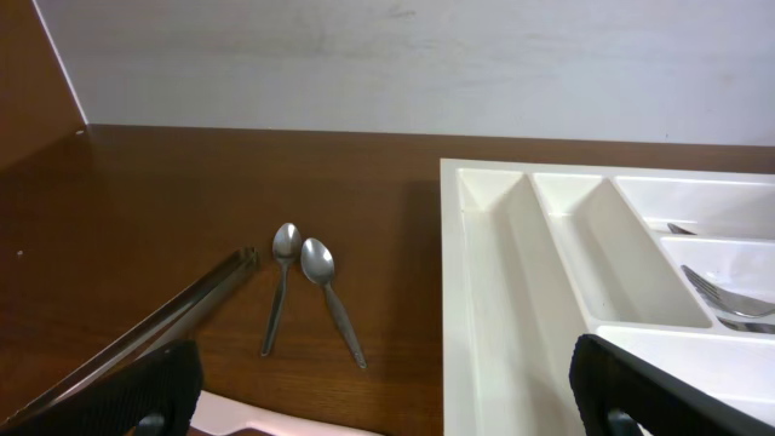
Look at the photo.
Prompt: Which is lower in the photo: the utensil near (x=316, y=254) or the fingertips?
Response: In the photo, the fingertips appear lower than the utensil near (x=316, y=254).

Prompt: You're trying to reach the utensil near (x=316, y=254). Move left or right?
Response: Left.

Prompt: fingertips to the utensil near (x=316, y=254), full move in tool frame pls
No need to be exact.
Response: The gripper should go 3 inches left, 4 inches down and 9 inches forward.

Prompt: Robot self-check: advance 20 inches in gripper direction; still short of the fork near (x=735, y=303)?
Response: no

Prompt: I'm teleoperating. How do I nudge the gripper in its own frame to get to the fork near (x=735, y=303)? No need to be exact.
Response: Measured from the fingertips in the tool frame, the fork near (x=735, y=303) lies 11 inches right, 5 inches down and 8 inches forward.

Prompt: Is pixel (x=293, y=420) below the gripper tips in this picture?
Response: Yes.

